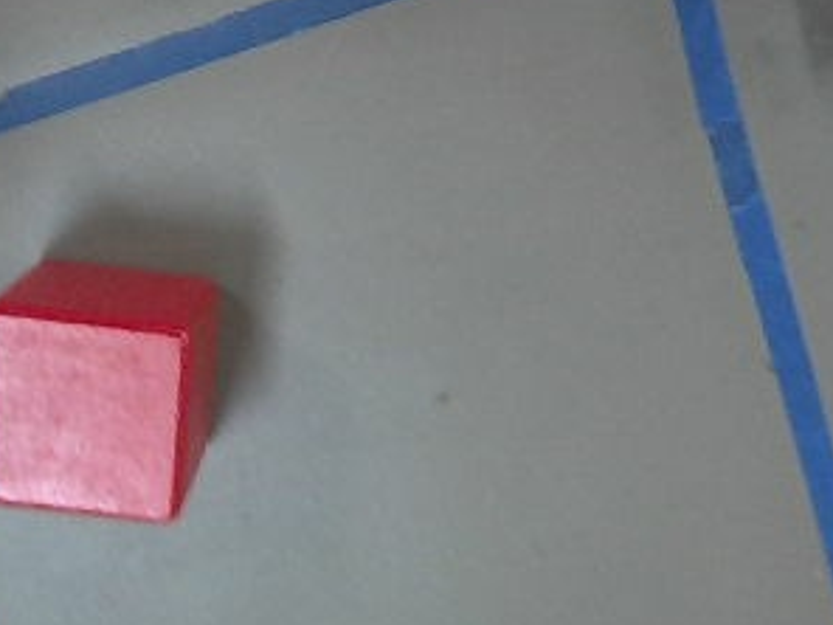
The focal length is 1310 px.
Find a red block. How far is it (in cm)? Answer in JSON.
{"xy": [97, 350], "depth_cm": 30.1}
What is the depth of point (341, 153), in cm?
34.2
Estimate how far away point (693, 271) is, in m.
0.350
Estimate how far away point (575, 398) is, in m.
0.358
